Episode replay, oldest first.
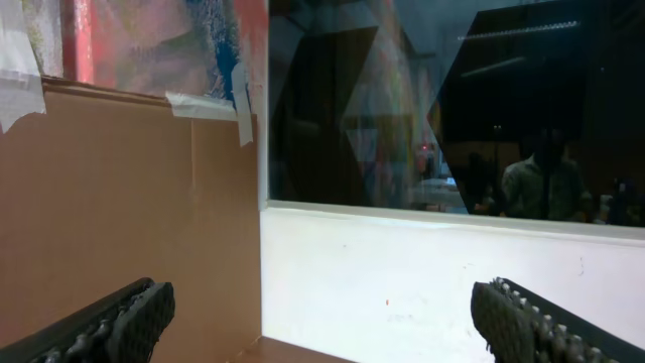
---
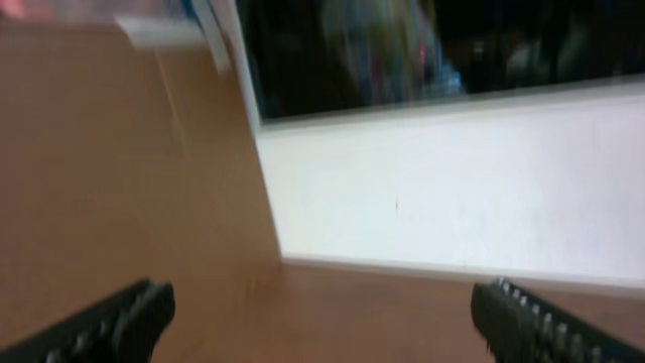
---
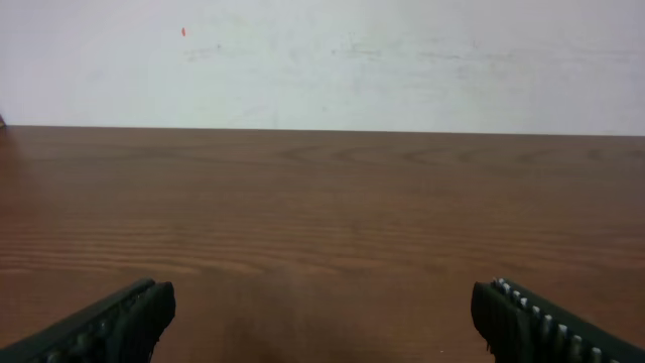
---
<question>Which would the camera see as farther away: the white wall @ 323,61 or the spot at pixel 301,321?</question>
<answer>Looking at the white wall @ 323,61 and the spot at pixel 301,321, the one further back is the white wall @ 323,61.</answer>
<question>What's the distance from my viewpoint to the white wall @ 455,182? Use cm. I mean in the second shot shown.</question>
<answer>The camera sees the white wall @ 455,182 at a depth of 68.1 cm.</answer>
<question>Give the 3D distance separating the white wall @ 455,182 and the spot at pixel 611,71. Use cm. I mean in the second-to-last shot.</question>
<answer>The white wall @ 455,182 and the spot at pixel 611,71 sit about 31.6 cm from each other.</answer>
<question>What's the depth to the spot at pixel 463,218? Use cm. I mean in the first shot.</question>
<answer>The z-distance from the camera to the spot at pixel 463,218 is 69.5 cm.</answer>
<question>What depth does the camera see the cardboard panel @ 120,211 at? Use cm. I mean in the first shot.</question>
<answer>The camera is separated from the cardboard panel @ 120,211 by 54.4 cm.</answer>
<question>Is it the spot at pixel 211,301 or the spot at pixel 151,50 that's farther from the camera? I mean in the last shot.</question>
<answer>From the camera's viewpoint, the farther of the spot at pixel 211,301 and the spot at pixel 151,50 is the spot at pixel 151,50.</answer>
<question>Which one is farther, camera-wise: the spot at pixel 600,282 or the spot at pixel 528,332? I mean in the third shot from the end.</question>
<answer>Ranking the spot at pixel 600,282 and the spot at pixel 528,332 by depth, the farther comes out as the spot at pixel 600,282.</answer>
